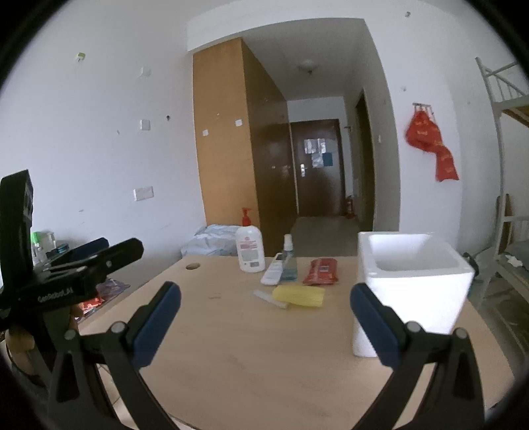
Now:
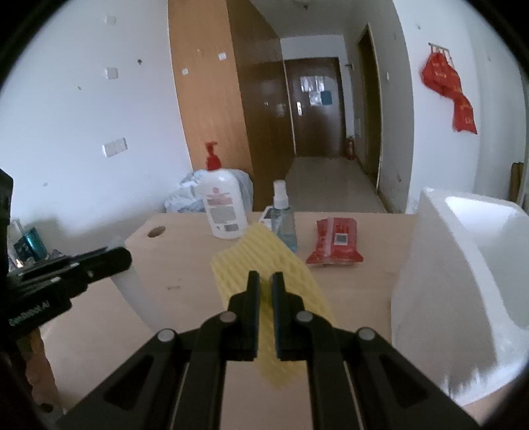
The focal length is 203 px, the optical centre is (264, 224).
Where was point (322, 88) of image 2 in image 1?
[324, 150]
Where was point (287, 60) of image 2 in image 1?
[293, 122]
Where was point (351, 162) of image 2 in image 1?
[350, 221]
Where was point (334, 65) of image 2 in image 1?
[335, 127]
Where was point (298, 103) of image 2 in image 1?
[302, 165]
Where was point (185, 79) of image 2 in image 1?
[205, 139]
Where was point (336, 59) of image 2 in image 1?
[337, 121]
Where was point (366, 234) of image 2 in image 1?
[344, 268]
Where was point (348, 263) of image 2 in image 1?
[329, 282]
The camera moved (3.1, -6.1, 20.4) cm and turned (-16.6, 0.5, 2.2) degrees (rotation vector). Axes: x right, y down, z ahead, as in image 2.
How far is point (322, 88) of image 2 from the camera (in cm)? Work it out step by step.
Match in image 1: (324, 150)
Lens distortion: too large to triangulate
Depth by eye: about 293.6 cm
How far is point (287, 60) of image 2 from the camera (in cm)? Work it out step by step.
Match in image 1: (293, 122)
Lens distortion: too large to triangulate
Depth by eye: about 276.5 cm
